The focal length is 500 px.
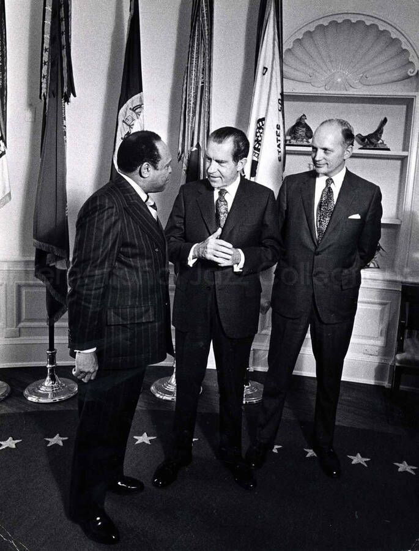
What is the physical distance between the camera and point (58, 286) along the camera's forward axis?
3.01 metres

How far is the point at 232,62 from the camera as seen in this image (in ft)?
11.0

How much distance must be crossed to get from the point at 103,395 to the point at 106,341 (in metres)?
0.19

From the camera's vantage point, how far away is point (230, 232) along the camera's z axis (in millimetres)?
2107

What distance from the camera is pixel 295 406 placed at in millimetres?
3074

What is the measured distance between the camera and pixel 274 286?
2357 millimetres

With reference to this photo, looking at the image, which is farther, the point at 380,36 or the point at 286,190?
the point at 380,36

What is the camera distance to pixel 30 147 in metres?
3.28

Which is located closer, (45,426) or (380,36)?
(45,426)

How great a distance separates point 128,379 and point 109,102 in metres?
2.24

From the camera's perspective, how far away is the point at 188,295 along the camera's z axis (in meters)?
2.12

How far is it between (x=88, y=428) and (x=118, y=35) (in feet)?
8.68

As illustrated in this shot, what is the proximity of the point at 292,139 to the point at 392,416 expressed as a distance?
1.88 m

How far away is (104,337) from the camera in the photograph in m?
1.68

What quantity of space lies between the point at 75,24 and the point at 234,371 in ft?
8.23

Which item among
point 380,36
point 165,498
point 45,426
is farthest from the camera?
point 380,36

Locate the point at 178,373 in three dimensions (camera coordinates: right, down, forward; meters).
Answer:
(-0.13, 0.43, 2.19)

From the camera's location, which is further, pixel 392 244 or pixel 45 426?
pixel 392 244

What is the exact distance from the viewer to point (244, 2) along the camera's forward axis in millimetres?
3285

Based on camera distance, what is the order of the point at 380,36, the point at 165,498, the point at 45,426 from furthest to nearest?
the point at 380,36, the point at 45,426, the point at 165,498

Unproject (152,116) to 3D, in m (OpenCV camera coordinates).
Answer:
(-0.39, -1.08, 3.42)

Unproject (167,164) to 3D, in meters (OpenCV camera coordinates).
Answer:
(-0.15, -0.39, 1.79)

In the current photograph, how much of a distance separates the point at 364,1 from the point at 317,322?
2202 mm
